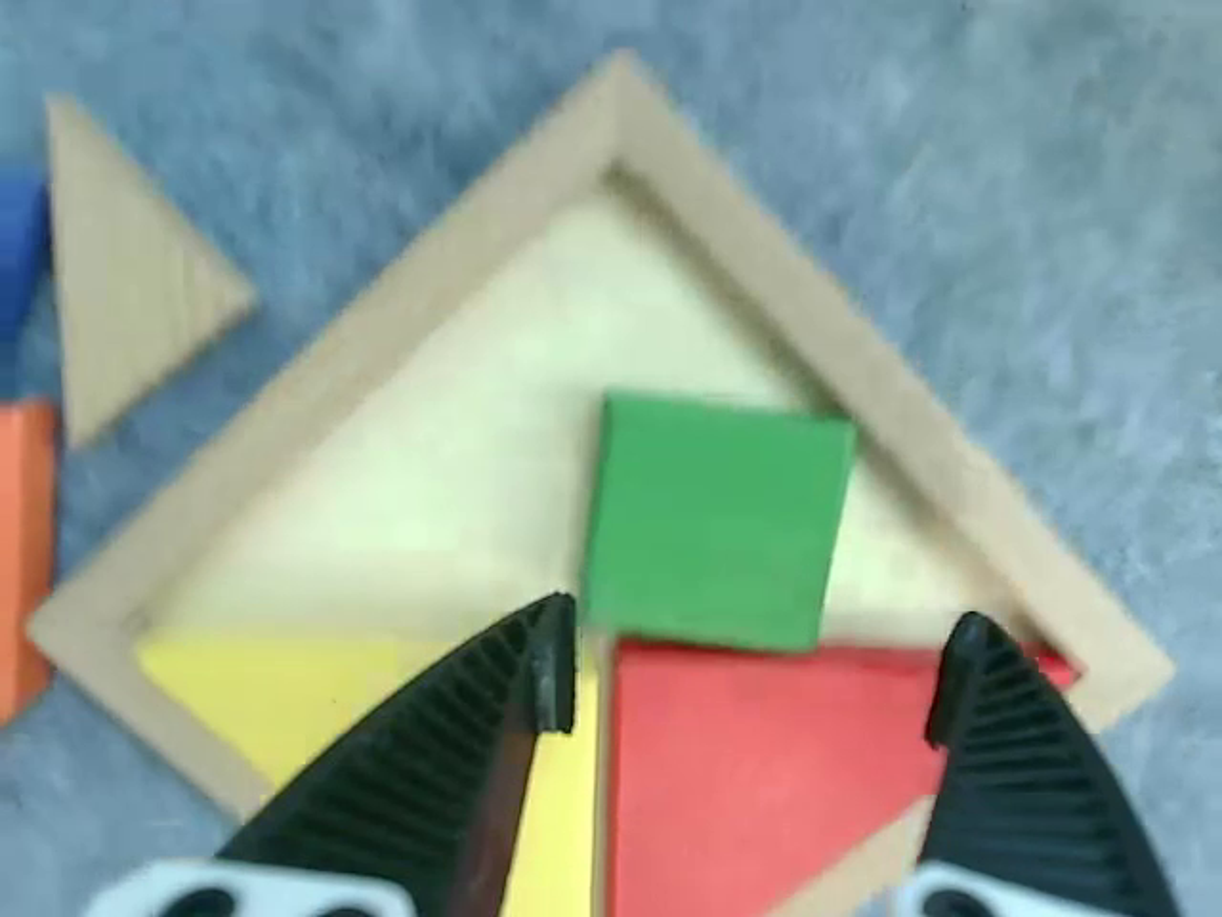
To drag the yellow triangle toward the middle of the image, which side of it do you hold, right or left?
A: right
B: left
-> A
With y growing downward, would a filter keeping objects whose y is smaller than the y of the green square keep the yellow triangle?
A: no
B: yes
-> A
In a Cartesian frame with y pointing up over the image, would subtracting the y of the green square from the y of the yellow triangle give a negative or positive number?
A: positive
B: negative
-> B
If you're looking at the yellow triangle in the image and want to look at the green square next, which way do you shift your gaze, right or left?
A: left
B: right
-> B
